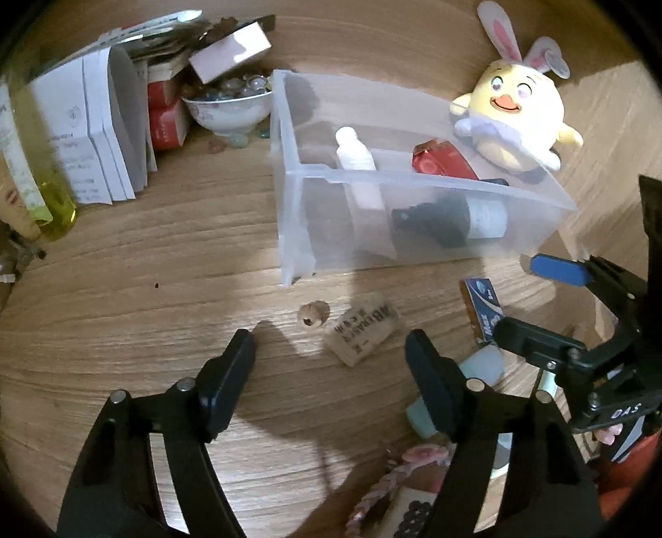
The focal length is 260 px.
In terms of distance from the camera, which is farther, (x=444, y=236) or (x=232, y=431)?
(x=444, y=236)

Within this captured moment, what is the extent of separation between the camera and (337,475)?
0.300ft

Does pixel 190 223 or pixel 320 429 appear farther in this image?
pixel 190 223

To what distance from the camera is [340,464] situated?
3.76 inches

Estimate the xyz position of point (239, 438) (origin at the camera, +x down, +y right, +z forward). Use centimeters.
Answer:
(7.9, -4.2, 9.5)

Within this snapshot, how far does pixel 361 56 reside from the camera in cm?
24.4

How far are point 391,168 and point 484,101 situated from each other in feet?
0.692

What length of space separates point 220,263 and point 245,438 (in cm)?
10.0

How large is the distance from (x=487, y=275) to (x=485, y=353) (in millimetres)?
76

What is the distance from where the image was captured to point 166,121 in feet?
0.535

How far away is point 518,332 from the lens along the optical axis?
102 millimetres

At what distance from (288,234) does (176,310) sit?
0.080m

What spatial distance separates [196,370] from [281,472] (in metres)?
0.065

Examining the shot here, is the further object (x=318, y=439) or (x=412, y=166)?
(x=412, y=166)

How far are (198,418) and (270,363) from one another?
0.060 m

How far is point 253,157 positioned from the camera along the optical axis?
0.695 feet

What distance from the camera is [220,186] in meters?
0.185

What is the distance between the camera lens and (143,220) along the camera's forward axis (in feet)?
0.504

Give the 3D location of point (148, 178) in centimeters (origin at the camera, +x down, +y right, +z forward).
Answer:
(-8.2, -16.7, 17.9)

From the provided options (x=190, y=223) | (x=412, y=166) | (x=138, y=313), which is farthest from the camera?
(x=412, y=166)

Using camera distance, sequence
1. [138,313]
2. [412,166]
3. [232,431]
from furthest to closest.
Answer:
[412,166], [138,313], [232,431]

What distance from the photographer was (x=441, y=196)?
10.9 cm

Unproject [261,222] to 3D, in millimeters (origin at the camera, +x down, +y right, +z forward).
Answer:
(-32, -47, 169)
